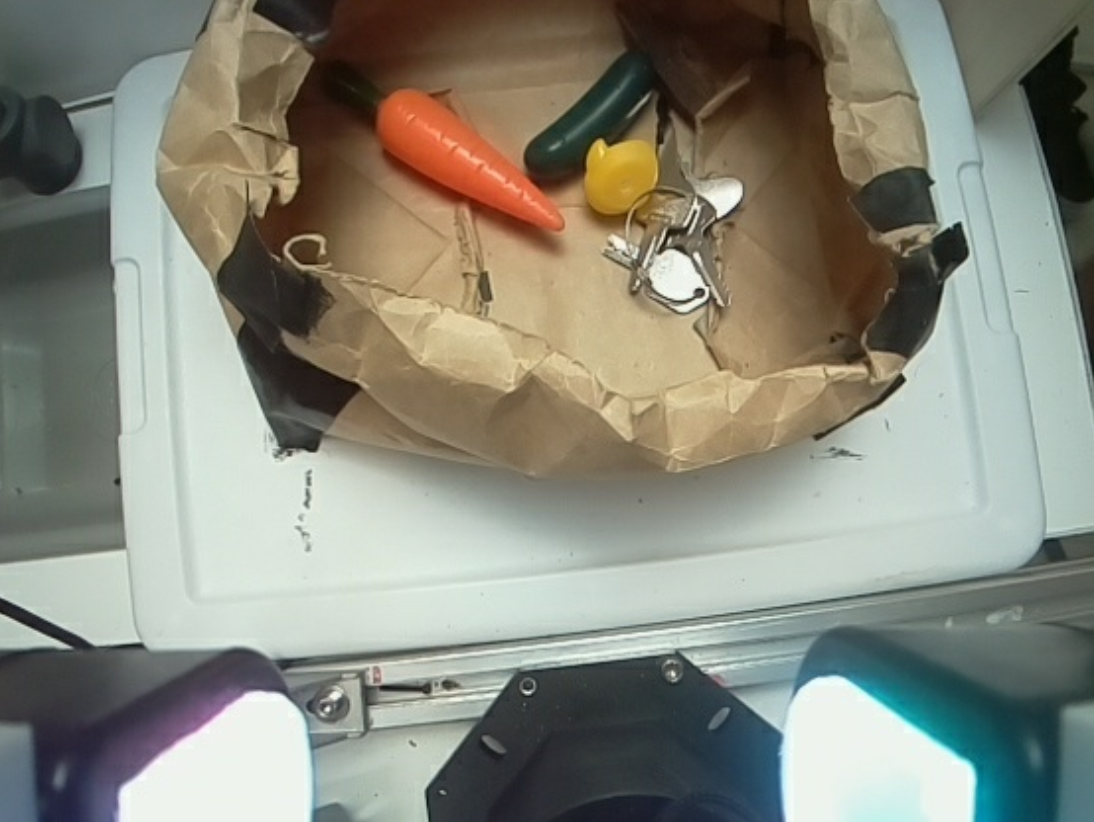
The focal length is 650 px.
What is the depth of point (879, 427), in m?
0.299
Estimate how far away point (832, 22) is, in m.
0.199
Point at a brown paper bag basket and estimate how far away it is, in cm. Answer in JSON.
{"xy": [520, 380], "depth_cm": 19.0}
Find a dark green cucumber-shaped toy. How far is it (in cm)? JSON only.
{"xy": [589, 111], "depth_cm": 28.7}
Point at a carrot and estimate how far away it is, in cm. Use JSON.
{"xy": [467, 157], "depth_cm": 28.4}
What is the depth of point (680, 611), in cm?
29.4
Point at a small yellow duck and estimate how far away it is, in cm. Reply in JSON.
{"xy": [623, 174], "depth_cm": 28.1}
